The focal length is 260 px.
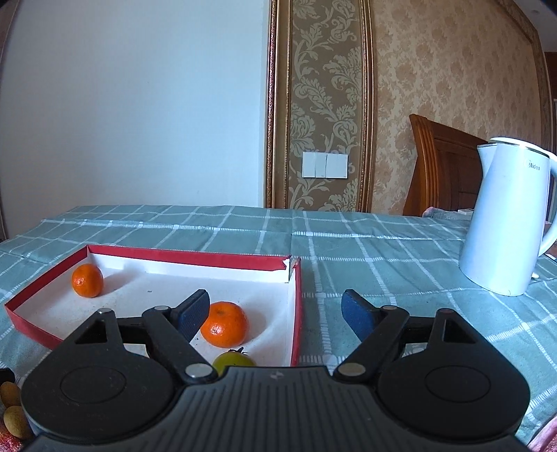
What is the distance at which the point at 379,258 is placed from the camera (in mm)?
402

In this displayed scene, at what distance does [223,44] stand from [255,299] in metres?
0.896

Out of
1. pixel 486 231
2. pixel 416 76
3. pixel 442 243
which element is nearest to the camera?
pixel 486 231

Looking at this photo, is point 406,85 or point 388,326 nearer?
point 388,326

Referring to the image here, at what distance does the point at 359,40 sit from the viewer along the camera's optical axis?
764 millimetres

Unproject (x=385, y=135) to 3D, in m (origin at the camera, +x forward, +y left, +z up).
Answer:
(0.965, -0.457, 0.401)

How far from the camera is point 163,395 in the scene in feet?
0.146

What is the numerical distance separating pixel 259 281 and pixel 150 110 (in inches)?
31.16

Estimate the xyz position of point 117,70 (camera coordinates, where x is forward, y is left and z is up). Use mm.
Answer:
(689, 585, 597)

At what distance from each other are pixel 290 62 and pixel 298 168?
37.7 centimetres

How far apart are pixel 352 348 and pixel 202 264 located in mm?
207

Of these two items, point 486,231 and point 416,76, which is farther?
point 416,76

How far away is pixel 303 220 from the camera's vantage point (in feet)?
1.912

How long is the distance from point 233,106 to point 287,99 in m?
0.195

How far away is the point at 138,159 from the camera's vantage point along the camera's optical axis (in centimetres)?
82.0

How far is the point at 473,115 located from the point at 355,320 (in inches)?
62.74

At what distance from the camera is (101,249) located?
330mm

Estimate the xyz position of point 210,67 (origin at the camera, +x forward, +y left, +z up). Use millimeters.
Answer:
(770, 233, 580)

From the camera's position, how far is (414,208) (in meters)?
1.009

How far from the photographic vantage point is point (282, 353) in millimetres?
212

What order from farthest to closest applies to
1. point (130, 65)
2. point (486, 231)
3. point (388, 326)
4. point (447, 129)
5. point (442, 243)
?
point (447, 129) > point (130, 65) > point (442, 243) > point (486, 231) > point (388, 326)

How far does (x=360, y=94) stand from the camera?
2.749 ft

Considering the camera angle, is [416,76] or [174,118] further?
[416,76]
